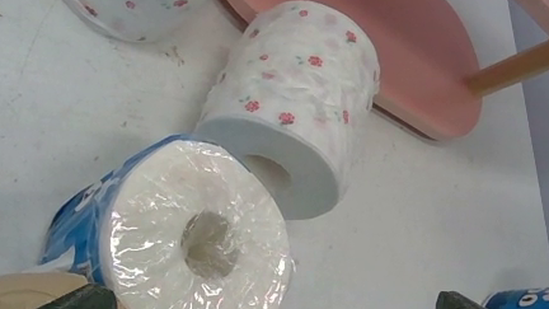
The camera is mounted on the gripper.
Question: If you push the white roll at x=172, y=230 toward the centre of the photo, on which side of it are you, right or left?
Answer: left

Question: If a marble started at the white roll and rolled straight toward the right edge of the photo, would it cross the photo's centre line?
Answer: yes

